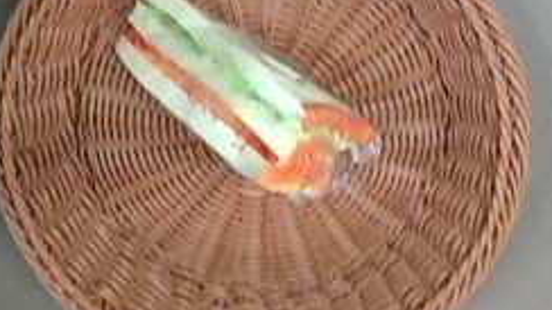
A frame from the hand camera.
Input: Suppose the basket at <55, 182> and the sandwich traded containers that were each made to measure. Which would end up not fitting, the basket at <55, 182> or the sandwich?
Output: The basket.
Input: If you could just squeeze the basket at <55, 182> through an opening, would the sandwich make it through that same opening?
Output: Yes.
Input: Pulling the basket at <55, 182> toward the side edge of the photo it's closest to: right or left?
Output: Left.
